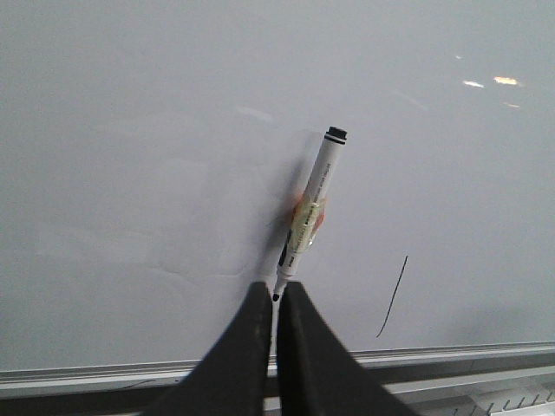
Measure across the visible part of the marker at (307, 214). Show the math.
Actual size: about 1.6 cm
Endpoints: (296, 211), (316, 218)
Size in pixels = sqrt((316 - 296)^2 + (218 - 211)^2) = 21 px
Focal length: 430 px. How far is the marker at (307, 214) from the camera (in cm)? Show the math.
Distance from the camera = focal length * actual size / size in pixels = 430 * 1.6 / 21 = 32.8 cm
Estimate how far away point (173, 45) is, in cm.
23.5
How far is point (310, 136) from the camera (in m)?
0.295
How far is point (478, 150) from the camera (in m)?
0.382
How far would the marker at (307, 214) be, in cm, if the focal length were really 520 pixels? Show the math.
Distance from the camera = focal length * actual size / size in pixels = 520 * 1.6 / 21 = 39.6 cm
